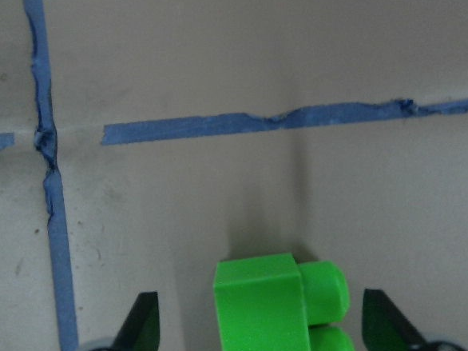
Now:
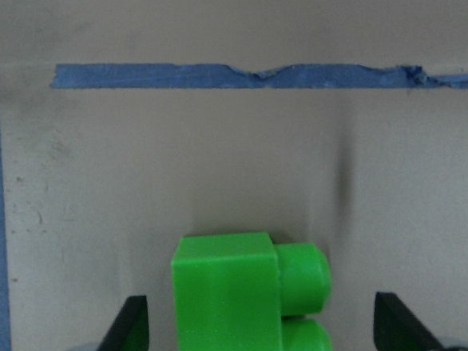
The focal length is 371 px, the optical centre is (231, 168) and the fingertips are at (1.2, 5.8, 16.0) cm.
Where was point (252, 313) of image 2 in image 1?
[283, 324]
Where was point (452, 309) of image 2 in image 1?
[461, 310]
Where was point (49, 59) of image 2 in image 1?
[98, 121]
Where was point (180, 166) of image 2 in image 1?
[212, 201]
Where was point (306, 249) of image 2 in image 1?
[324, 266]
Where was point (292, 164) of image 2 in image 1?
[308, 192]
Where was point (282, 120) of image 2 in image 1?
[295, 155]
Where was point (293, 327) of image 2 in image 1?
[319, 334]
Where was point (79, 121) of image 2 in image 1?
[126, 170]
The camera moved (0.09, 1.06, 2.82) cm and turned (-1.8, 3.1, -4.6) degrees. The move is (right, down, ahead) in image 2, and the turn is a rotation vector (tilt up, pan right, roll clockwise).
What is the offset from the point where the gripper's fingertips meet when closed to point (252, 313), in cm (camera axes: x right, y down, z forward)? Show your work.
In image 1: (283, 324)
Lens distortion: small
Without the rotation = (283, 324) rotated by (1.8, -3.1, 4.6) degrees = (250, 312)
Disparity in x = 250 - 252 = -2 px, too small to triangulate
Depth: about 13.1 cm
Right of the camera = (x - centre x) * depth / focal length = (252 - 231) * 13.1 / 371 = 0.7 cm
Down from the camera = (y - centre y) * depth / focal length = (313 - 168) * 13.1 / 371 = 5.1 cm
From the fingertips = (right, down, depth) - fingertips = (0.7, 5.1, 13.1) - (1.2, 5.8, 16.0) = (-0.5, -0.7, -2.9) cm
Between the fingers? maybe
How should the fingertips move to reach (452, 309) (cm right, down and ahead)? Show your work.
In image 1: (461, 310)
Lens distortion: small
Without the rotation = (461, 310) rotated by (1.8, -3.1, 4.6) degrees = (421, 309)
Disparity in x = 421 - 452 = -31 px
Pixels from centre = 421 - 231 = 190 px
Depth = (focal length * move right - pixels from centre * move ahead) / disparity = (371 * 0.09 - 190 * 2.82) / (-31) = (33.39 - 535.8) / (-31) = -502.41 / (-31) = 16.2 cm
Right of the camera = (x - centre x) * depth / focal length = (452 - 231) * 16.2 / 371 = 9.7 cm
Down from the camera = (y - centre y) * depth / focal length = (309 - 168) * 16.2 / 371 = 6.2 cm
From the fingertips = (right, down, depth) - fingertips = (9.7, 6.2, 16.2) - (1.2, 5.8, 16.0) = (8.5, 0.4, 0.2) cm
Between the fingers? no
